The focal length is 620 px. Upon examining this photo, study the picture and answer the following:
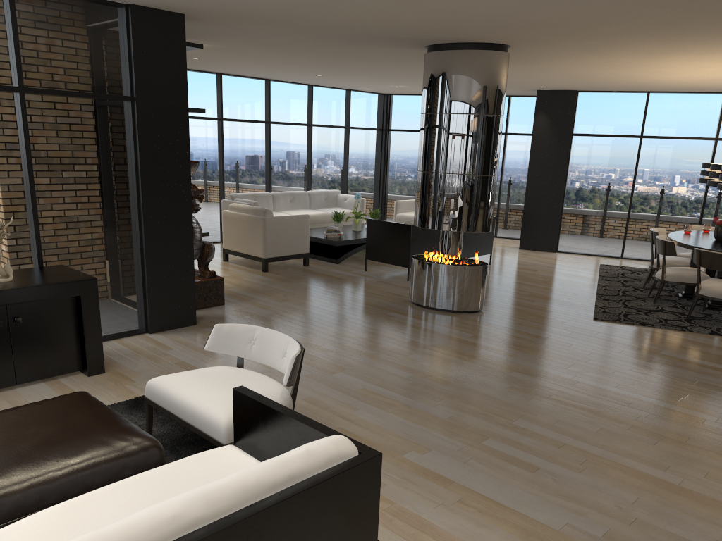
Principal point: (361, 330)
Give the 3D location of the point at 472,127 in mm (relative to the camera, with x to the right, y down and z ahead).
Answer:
(1120, -2048, 6275)

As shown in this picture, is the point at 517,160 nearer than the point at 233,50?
No

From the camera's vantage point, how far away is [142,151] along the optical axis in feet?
17.2

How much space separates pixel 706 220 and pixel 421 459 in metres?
8.85

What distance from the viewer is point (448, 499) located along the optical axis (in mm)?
3236

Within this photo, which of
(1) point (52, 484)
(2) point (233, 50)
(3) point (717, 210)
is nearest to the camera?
(1) point (52, 484)

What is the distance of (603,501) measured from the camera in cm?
328

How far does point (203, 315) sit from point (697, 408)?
4.52m

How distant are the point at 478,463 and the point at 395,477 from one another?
527 mm

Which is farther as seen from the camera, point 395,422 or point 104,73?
point 104,73

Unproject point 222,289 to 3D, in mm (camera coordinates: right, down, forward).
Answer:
(-1497, -435, 6724)

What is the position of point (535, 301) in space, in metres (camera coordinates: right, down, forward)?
(2.12, -0.35, 7.55)

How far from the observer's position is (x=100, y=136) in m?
5.08

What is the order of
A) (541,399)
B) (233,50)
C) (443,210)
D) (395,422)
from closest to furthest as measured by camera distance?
(395,422)
(541,399)
(443,210)
(233,50)

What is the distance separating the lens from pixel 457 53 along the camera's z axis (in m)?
6.14

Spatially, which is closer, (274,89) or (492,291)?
(492,291)

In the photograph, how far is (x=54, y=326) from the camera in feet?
14.7

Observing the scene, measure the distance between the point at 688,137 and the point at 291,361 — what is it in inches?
367

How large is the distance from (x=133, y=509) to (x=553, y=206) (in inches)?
400

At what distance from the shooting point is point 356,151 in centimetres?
1266

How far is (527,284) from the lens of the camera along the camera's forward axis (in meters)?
8.48

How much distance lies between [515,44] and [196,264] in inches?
201

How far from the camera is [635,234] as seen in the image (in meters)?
10.7
